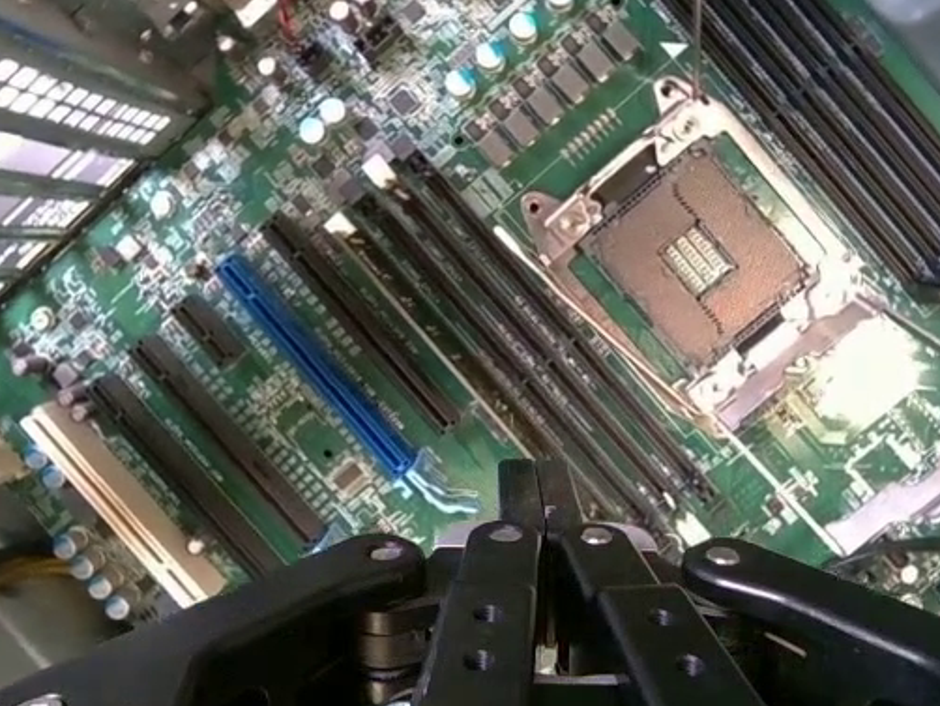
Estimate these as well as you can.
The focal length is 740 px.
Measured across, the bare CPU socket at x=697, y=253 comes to 5.8 cm.
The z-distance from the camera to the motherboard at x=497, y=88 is 23.7 cm.
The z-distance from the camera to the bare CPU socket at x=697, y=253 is 23.7 cm.
